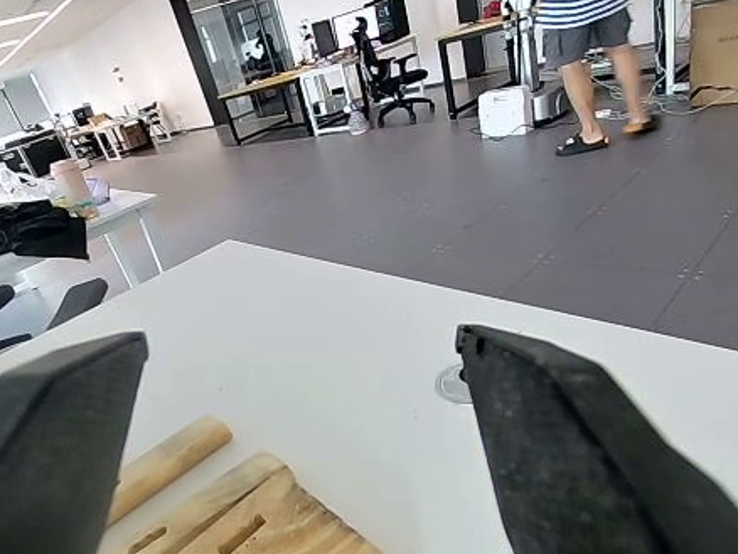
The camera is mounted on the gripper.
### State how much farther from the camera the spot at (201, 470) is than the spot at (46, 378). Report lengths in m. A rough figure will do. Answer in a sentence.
The range offset of the spot at (201, 470) beyond the spot at (46, 378) is 0.34 m.

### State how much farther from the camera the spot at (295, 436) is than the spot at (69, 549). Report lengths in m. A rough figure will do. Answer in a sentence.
The range offset of the spot at (295, 436) beyond the spot at (69, 549) is 0.36 m.

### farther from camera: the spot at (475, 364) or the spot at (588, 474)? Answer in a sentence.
Seen from the camera, of the spot at (475, 364) and the spot at (588, 474) the further one is the spot at (475, 364).

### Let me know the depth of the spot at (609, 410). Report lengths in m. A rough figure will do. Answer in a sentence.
Looking through the camera, the spot at (609, 410) is about 0.07 m away.

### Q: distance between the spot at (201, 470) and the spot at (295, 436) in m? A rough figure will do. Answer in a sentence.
The real-world distance between the spot at (201, 470) and the spot at (295, 436) is approximately 0.08 m.

